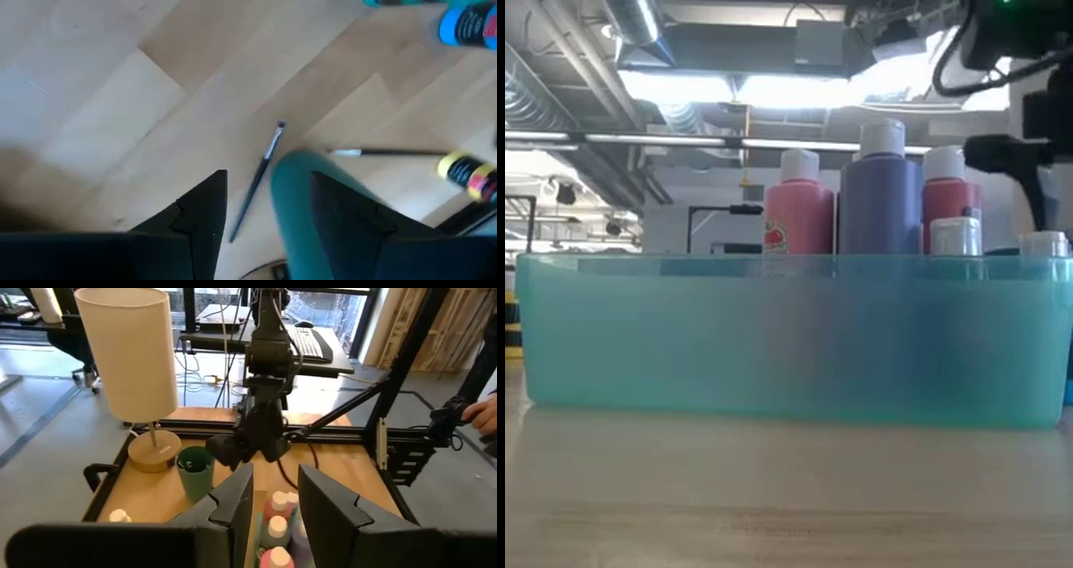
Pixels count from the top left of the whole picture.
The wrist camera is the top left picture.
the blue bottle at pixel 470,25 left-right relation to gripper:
right
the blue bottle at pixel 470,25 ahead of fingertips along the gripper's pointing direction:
10.0 centimeters
